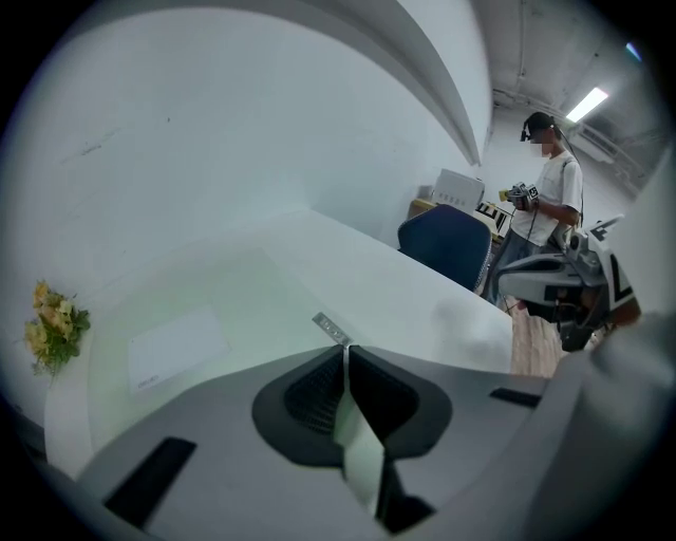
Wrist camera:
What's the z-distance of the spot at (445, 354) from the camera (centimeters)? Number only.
16.5
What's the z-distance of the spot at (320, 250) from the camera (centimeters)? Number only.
31.2
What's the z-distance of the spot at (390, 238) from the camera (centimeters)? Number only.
105.7
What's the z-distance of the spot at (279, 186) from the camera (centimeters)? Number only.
39.1
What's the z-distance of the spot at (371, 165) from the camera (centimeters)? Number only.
58.6
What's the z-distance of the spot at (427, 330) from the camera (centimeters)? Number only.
19.2
